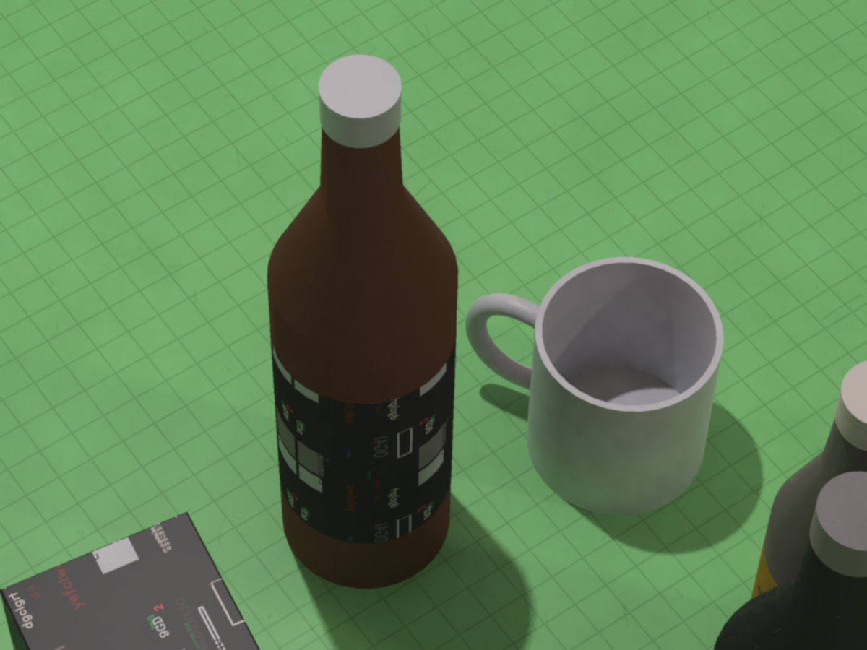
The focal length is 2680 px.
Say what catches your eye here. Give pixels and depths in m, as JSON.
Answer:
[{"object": "mug", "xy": [616, 359], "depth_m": 1.253}]

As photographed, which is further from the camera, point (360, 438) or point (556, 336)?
point (556, 336)

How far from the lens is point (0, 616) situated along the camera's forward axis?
1.182 meters

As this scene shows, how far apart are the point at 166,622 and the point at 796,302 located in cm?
44.9

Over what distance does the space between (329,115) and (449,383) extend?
17.4 cm

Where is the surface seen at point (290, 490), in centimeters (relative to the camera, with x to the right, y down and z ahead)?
(-6.2, 7.1, 115.7)

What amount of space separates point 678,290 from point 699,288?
0.044 feet

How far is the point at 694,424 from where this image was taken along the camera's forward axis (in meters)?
1.177

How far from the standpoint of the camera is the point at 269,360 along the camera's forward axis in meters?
1.262

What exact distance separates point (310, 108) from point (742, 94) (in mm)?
219

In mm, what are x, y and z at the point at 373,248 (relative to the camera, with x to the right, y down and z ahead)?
(-23, -29, 1016)

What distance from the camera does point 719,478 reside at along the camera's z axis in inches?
48.34

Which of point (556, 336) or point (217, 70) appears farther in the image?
point (217, 70)

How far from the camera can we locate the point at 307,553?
1186 millimetres

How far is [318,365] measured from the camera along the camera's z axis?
1054mm

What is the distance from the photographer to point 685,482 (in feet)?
3.993

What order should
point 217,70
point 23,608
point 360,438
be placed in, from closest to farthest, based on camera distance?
point 23,608 → point 360,438 → point 217,70

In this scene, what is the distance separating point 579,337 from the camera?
4.039 feet
